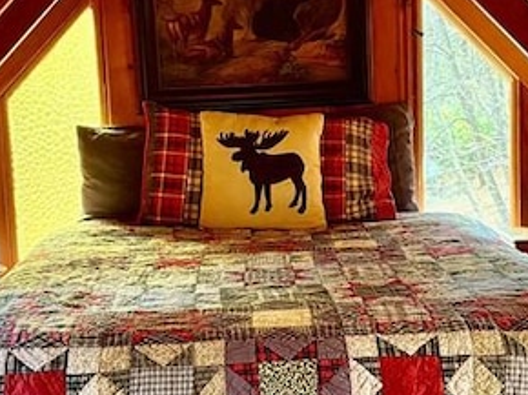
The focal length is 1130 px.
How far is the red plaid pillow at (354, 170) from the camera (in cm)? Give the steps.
Endpoints: (349, 114), (361, 223)
Real size: about 37.9 cm
Size in the image = sqrt((361 - 349)^2 + (223 - 114)^2) = 110 px
Depth = focal length * real size / size in the image = 1130 * 37.9 / 110 = 389.3 cm
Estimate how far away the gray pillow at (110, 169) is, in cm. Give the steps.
Endpoints: (110, 127), (110, 222)
Real size: about 34.7 cm
Size in the image = 222 - 127 = 95 px
Depth = focal length * real size / size in the image = 1130 * 34.7 / 95 = 412.7 cm
